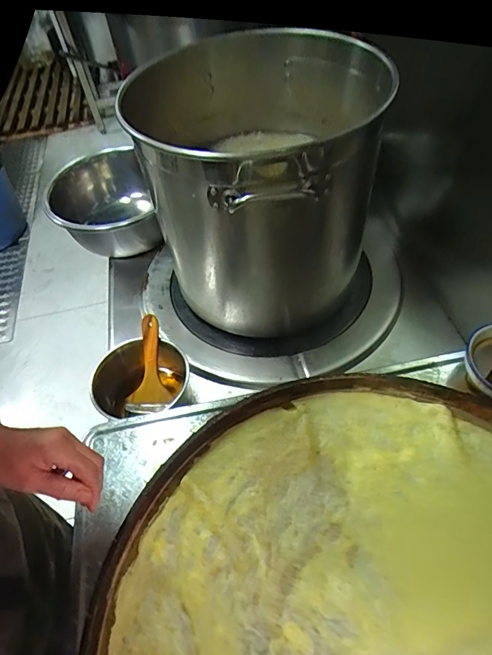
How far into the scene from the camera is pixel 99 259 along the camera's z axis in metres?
1.81

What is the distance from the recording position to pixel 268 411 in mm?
539

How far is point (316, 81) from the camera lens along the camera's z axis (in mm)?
743

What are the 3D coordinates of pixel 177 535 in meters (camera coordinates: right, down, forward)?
(-0.073, 0.220, 0.457)

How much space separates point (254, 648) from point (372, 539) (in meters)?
0.15

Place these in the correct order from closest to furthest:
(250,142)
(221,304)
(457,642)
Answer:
(457,642), (221,304), (250,142)

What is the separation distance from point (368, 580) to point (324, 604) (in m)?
0.05

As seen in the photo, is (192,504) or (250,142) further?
(250,142)

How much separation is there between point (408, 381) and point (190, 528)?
0.30 meters

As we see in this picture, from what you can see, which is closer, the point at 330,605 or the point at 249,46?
the point at 330,605

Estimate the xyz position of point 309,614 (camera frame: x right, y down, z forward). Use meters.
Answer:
(0.059, 0.269, 0.406)

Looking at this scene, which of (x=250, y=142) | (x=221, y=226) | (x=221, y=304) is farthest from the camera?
(x=250, y=142)

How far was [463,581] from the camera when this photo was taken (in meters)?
0.42

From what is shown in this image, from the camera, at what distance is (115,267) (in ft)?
3.35

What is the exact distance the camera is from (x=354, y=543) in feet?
1.45

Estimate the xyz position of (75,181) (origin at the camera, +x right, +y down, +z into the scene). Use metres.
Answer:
(-0.393, -0.337, 0.998)

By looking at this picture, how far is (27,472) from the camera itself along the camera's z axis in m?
0.39

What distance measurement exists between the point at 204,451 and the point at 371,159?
443mm

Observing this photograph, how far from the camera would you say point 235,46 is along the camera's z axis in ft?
2.61

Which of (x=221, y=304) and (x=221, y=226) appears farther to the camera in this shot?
(x=221, y=304)

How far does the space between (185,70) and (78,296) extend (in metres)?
1.18

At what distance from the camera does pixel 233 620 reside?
0.41 meters

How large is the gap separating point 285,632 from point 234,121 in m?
0.84
